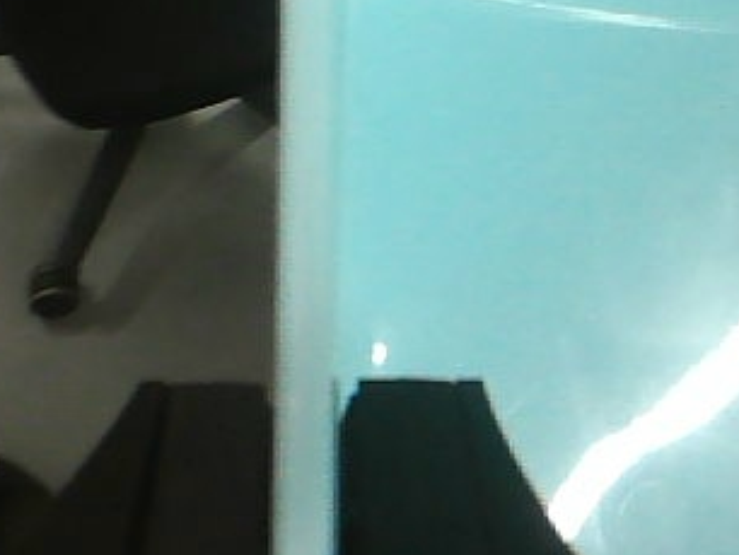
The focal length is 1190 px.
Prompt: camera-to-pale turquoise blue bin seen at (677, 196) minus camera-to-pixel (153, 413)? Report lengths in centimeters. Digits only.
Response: 11

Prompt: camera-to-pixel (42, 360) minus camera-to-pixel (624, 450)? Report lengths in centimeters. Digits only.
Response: 116

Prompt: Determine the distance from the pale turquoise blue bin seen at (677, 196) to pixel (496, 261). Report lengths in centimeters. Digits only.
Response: 3

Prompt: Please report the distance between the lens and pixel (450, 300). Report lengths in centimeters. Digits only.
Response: 21

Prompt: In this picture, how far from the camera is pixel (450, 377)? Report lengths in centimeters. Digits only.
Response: 21

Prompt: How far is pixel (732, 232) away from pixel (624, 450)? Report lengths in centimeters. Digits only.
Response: 4

